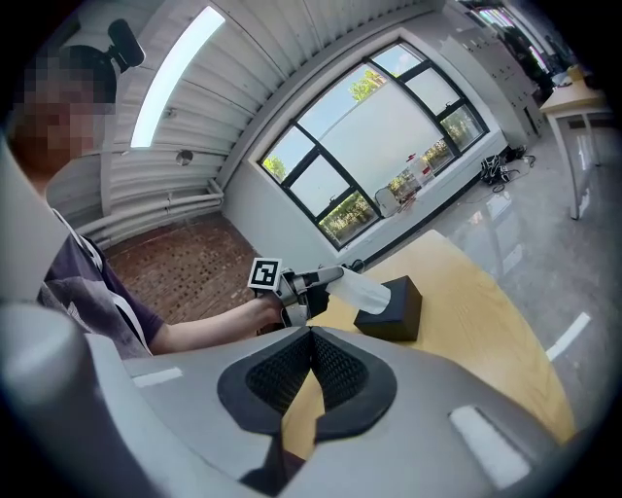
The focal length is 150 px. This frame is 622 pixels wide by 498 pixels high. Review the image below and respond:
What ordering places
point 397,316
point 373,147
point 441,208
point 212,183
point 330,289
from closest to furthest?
point 397,316, point 330,289, point 441,208, point 373,147, point 212,183

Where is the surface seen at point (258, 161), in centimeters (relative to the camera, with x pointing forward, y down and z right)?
(224.5, -156.8, -93.4)

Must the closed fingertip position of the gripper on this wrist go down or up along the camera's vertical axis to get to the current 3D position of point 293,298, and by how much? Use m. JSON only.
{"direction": "down", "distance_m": 0.032}

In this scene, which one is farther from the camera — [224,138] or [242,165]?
[242,165]

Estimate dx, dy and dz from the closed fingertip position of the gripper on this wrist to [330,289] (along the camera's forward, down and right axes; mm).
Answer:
(197, 27, 48)

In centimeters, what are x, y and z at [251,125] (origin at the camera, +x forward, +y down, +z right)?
(168.1, -185.5, -88.9)

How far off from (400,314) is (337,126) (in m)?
2.555

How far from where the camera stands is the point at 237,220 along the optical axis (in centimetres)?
250.4

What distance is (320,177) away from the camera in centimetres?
217.0

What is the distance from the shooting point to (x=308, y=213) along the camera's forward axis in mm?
2423

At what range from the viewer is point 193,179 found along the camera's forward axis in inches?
69.35

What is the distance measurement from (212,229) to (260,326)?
2.471 metres

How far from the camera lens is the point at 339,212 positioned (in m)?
2.319

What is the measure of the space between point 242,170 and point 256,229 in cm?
103.3

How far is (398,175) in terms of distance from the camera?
1.844 metres

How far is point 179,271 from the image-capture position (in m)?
1.409

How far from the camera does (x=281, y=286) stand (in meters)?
0.266

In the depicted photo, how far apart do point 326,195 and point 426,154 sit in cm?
168.1

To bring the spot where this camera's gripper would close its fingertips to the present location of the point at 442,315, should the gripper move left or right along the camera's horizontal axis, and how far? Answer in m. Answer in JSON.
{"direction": "right", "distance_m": 0.249}

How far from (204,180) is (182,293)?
1.805 meters

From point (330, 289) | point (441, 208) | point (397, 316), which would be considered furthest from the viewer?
point (441, 208)

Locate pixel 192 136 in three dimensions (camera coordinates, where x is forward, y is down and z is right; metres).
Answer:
(1.202, -1.389, -1.431)

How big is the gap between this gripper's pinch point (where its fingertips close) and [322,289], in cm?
21.1

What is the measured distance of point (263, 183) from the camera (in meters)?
2.158

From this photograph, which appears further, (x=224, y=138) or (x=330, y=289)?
(x=224, y=138)

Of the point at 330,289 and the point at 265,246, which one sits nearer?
the point at 330,289

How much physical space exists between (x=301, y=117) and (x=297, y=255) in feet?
7.524
